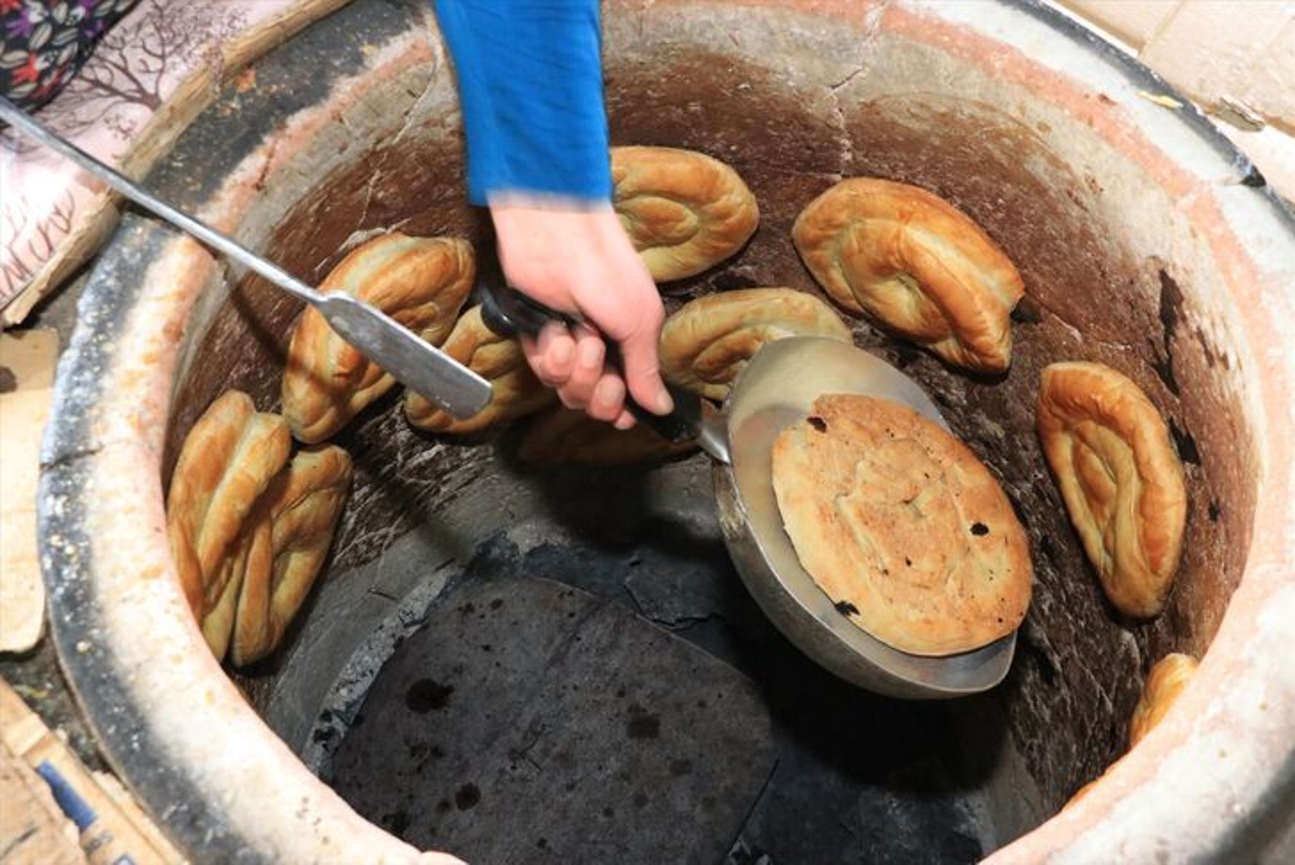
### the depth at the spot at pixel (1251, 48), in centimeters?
Approximately 104.4 cm

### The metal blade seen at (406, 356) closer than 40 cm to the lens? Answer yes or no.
No

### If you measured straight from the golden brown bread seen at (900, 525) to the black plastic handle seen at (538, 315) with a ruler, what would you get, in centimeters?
Approximately 27.2 cm

